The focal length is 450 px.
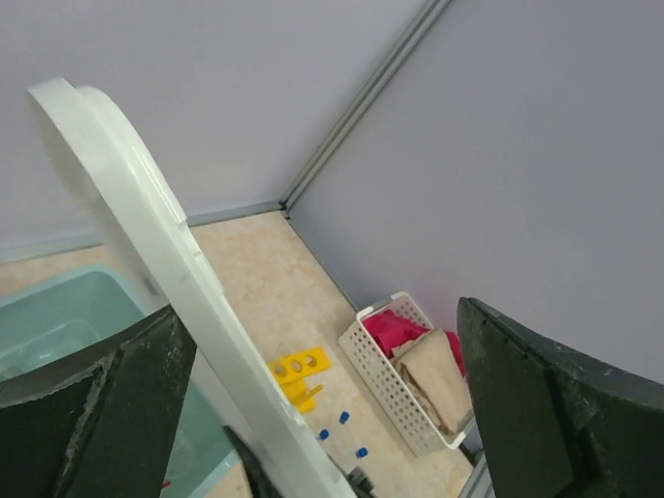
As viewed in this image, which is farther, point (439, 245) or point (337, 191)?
point (337, 191)

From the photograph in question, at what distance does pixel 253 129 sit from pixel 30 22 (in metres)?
0.417

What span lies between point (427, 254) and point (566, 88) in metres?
0.402

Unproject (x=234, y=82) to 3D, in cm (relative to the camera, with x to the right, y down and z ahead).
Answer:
(-14.9, -25.5, 68.4)

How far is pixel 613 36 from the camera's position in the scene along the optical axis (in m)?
0.709

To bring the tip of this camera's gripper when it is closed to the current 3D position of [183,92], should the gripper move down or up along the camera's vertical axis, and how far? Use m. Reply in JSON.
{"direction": "up", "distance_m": 0.241}

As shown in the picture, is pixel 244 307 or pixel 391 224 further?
pixel 391 224

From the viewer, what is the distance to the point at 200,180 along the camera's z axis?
839 millimetres

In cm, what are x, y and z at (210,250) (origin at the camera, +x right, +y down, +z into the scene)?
(-23.8, 0.3, 86.9)

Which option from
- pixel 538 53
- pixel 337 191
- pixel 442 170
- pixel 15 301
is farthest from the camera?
pixel 337 191

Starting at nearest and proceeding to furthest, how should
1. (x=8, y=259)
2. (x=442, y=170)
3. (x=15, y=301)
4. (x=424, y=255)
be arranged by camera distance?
1. (x=15, y=301)
2. (x=8, y=259)
3. (x=442, y=170)
4. (x=424, y=255)

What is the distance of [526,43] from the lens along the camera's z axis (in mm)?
780

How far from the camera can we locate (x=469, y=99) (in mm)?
854

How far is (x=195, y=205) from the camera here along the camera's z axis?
902mm

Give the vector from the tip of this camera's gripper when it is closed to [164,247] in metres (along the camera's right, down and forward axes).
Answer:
(-0.044, -0.020, -0.027)

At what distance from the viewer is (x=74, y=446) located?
0.075 metres

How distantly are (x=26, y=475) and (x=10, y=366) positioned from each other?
583 mm

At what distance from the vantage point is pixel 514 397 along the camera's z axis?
10.3cm

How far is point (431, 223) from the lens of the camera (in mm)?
951

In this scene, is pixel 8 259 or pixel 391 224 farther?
pixel 391 224

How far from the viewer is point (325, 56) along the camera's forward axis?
30.63 inches

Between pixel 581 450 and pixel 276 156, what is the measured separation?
0.918 m

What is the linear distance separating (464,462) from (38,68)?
0.958 metres

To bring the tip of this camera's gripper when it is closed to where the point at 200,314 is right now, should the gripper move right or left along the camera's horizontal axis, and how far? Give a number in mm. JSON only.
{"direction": "left", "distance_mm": 36}

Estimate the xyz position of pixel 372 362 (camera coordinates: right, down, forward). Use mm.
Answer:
(78, 217, 859)

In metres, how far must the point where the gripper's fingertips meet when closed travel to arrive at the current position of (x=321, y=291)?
0.839

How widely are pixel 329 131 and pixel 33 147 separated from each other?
1.999ft
